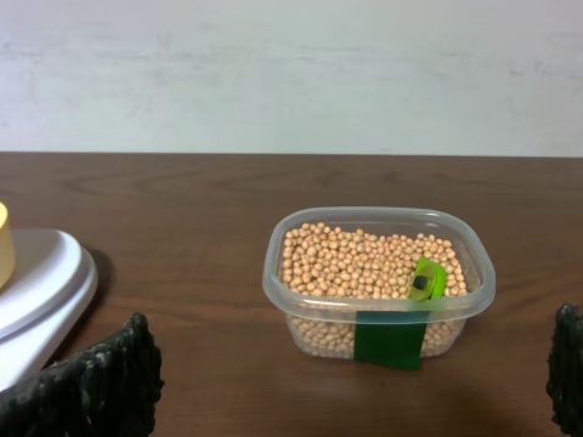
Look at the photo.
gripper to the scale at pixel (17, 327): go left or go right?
left
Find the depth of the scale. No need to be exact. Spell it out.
two hundred sixty-nine millimetres
